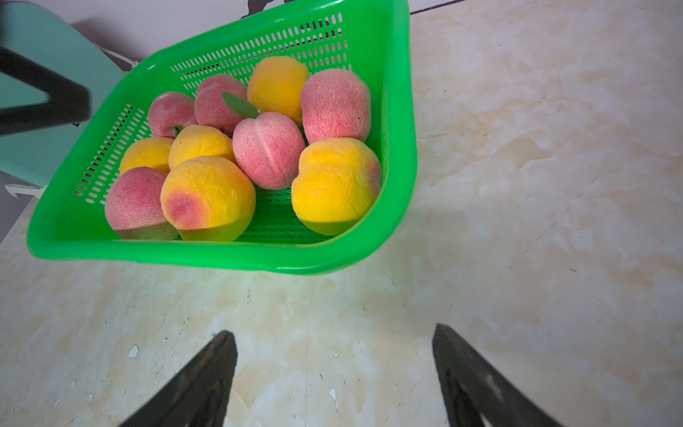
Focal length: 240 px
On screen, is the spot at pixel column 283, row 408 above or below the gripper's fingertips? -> below
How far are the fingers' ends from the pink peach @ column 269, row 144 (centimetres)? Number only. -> 17.6
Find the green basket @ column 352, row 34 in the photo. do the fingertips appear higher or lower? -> lower
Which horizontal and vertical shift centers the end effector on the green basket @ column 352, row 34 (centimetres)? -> right 1.7, up 12.8
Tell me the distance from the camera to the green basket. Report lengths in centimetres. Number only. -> 25.7
